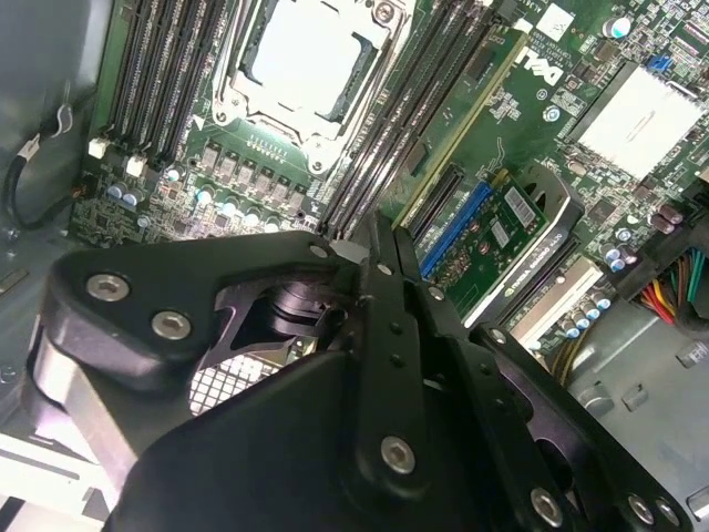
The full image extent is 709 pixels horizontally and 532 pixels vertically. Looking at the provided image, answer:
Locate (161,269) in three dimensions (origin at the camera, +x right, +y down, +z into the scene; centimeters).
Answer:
(-3.6, 0.1, 8.2)

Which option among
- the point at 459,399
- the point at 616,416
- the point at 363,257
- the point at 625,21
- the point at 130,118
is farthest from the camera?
the point at 616,416

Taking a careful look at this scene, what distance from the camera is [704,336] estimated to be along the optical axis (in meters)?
0.213

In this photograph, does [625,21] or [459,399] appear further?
[625,21]

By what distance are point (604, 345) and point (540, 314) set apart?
0.047 meters

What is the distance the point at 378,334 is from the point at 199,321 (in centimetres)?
3.5

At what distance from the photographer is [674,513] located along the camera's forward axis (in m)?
0.083

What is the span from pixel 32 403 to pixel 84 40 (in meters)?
0.197

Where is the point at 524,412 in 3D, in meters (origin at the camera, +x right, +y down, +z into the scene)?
(0.041, 0.036, 0.105)

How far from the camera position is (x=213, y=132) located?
0.769 feet

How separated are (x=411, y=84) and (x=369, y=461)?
195 mm

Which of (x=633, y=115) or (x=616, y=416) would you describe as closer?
(x=633, y=115)

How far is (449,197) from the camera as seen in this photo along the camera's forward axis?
0.798ft

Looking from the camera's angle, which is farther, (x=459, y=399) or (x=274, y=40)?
(x=274, y=40)

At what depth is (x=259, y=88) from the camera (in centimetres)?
21.5

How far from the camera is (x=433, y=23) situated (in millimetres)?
202

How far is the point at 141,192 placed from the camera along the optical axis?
0.255 m

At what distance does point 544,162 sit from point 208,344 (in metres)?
0.218

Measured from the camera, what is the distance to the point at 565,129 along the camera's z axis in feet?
0.741

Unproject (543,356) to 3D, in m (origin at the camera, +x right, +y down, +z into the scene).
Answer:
(0.134, 0.066, 0.308)

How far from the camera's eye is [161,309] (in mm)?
74

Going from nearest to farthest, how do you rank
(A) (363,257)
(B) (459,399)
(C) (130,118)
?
(B) (459,399)
(A) (363,257)
(C) (130,118)

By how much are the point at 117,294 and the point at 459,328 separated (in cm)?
8.1
